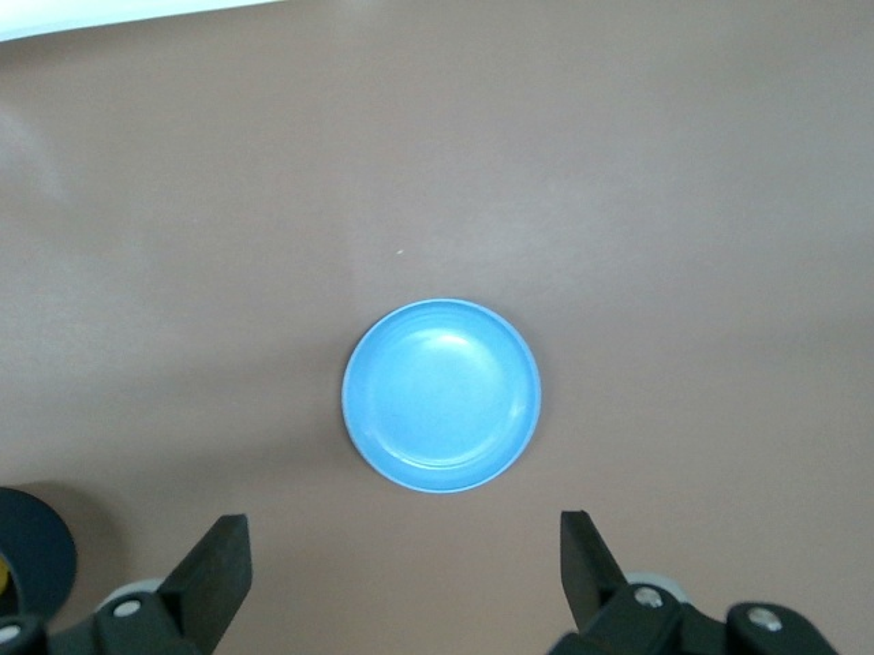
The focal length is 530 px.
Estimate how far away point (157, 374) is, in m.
0.542
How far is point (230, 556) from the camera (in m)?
0.135
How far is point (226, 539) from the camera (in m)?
0.133
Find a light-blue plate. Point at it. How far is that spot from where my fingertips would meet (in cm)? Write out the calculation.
Where the fingertips would meet: pixel (405, 521), depth ≈ 16.4 cm
Light-blue plate: pixel (441, 382), depth ≈ 54.9 cm
Ahead = object depth - fingertip depth = 54.9 - 16.4 = 38.5 cm
Right of the fingertips ≈ 1.2 cm
Down from the fingertips ≈ -0.5 cm
Total distance = sqrt(ahead^2 + right^2 + down^2) = sqrt(38.5^2 + 1.2^2 + (-0.5)^2) = 38.5 cm
